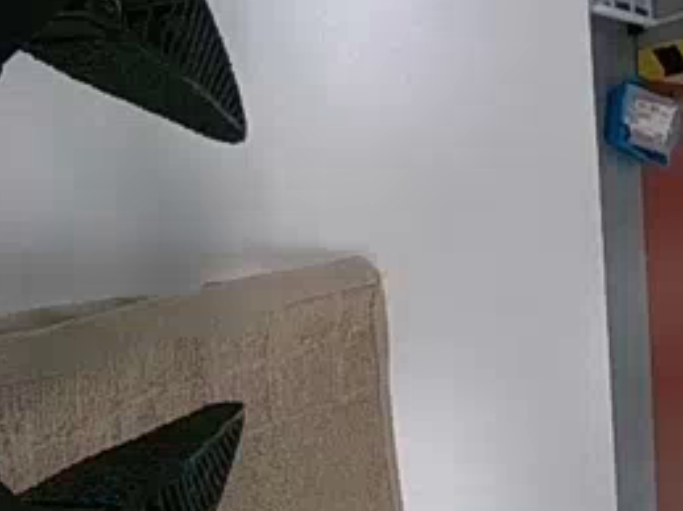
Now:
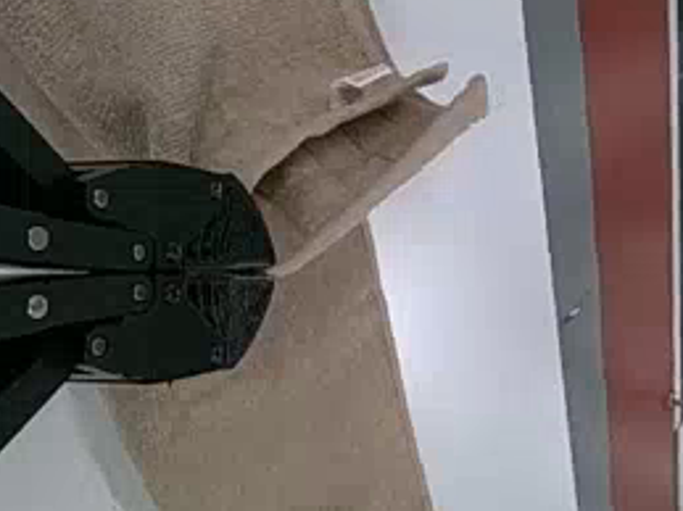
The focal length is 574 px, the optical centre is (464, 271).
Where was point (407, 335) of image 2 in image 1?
out of view
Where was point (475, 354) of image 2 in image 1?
out of view
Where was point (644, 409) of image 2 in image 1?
out of view
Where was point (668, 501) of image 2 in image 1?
out of view
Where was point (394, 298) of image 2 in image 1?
out of view
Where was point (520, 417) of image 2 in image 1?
out of view
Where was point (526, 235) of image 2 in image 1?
out of view
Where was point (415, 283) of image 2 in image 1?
out of view
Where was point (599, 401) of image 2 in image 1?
out of view
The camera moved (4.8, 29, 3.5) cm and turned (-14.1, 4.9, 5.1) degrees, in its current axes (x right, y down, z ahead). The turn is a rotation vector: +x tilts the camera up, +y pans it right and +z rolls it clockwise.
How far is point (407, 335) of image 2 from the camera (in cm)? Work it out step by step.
Match in image 1: out of view, so can't triangulate
Depth by eye ≈ 42.3 cm
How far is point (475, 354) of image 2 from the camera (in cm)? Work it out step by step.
Match in image 1: out of view, so can't triangulate
Depth by eye ≈ 49.1 cm
